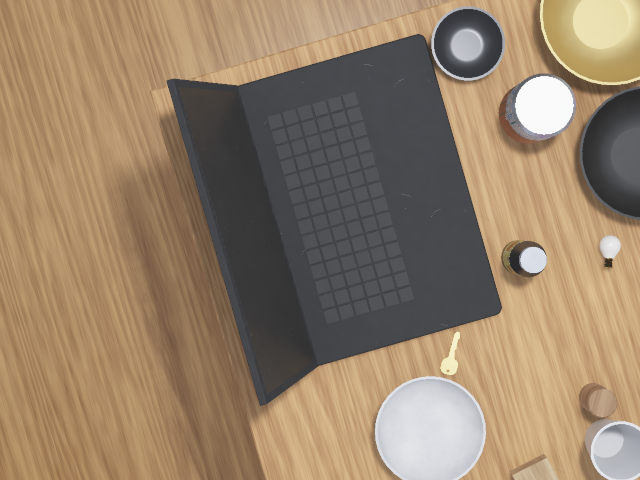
- estimated depth of the cylinder @ (598, 400): 5 ft.
- nearest pick (the cup @ (614, 448), the surface at (238, 290)): The surface at (238, 290).
- lens-to-surface at (234, 89) distance: 5 ft.
- Euclidean the cup @ (614, 448)–the surface at (394, 268): 1 ft.
- camera range to the bowl @ (468, 43): 5 ft.
- the key @ (450, 360) observed depth: 5 ft.
- the surface at (391, 213) observed depth: 5 ft.
